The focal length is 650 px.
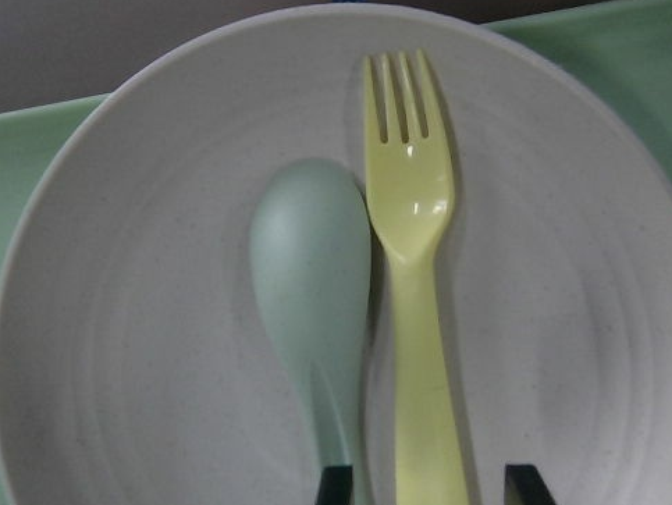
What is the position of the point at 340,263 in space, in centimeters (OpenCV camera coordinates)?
(0.1, 0.3, 18.1)

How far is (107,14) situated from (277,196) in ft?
0.292

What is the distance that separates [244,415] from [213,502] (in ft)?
0.097

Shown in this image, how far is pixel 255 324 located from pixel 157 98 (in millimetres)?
72

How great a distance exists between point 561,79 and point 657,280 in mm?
58

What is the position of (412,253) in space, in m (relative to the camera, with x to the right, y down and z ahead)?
(0.022, 0.000, 0.182)

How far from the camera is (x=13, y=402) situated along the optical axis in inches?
7.65

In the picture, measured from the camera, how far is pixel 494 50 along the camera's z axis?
6.63 inches

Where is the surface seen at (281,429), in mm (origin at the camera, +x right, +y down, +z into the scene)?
(-17, 54, 197)

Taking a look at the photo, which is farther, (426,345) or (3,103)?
(3,103)

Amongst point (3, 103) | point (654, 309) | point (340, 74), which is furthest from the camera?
point (3, 103)

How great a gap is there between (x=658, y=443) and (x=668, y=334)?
0.030m

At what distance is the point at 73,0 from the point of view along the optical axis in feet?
0.728

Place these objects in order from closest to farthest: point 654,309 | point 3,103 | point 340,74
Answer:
1. point 654,309
2. point 340,74
3. point 3,103

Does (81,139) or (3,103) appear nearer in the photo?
(81,139)

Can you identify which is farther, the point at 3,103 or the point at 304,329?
the point at 3,103

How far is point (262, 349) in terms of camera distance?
0.653 feet

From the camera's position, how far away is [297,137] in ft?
0.640

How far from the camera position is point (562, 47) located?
18.6cm

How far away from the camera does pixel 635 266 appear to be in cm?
16.8

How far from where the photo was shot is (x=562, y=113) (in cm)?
16.7

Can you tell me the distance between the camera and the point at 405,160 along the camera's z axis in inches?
7.27

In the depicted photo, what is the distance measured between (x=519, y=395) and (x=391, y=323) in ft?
0.140
